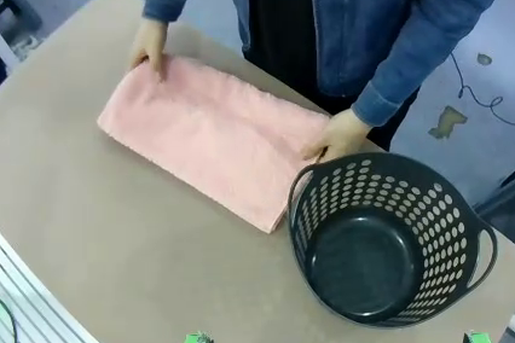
Q: Was the camera aimed too far right to have the basket at column 385, row 236 centred? Return JSON.
A: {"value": "no"}
Q: For a narrow frame that holds only half the photo, right or left, which half should go in so the basket at column 385, row 236 is included? Return JSON.
A: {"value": "right"}
